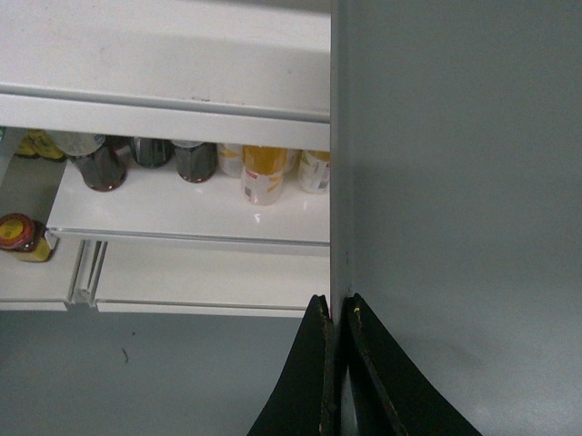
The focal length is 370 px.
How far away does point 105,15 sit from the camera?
0.341m

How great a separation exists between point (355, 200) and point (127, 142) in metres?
0.580

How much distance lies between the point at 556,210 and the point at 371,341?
98 millimetres

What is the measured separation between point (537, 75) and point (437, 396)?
13.9 cm

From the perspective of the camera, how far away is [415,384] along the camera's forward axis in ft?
0.224

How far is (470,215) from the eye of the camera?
0.117m

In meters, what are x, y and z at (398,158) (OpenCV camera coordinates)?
(0.032, -0.022, 0.120)

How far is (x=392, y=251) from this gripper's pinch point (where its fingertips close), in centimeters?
2.6

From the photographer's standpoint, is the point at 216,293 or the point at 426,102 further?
the point at 216,293

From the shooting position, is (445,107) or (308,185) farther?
(308,185)

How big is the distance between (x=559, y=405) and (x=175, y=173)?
58.0 cm

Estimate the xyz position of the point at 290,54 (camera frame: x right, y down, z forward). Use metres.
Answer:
(-0.009, -0.159, 0.343)

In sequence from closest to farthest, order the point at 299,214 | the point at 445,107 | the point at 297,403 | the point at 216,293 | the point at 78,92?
1. the point at 297,403
2. the point at 445,107
3. the point at 78,92
4. the point at 299,214
5. the point at 216,293

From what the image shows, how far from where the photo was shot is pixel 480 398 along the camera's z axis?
0.334 feet

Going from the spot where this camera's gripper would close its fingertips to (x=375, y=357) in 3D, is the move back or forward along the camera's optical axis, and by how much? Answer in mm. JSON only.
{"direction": "back", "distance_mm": 25}

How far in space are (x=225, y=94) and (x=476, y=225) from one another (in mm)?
257

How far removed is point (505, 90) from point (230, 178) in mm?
504

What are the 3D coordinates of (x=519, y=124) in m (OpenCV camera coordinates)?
(0.081, -0.037, 0.135)

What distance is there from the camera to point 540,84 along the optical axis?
14.5 centimetres

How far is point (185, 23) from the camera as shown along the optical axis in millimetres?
348

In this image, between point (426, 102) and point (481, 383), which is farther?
point (426, 102)

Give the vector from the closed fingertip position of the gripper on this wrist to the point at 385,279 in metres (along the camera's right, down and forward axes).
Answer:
(0.017, -0.006, 0.008)

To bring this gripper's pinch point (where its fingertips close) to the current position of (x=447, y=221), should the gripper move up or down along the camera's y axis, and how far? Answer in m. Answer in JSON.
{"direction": "up", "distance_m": 0.024}

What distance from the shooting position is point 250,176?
1.721 ft

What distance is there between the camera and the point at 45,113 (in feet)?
0.957

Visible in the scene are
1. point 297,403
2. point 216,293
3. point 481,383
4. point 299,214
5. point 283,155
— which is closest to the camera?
point 297,403

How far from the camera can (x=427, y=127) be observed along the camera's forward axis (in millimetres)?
126
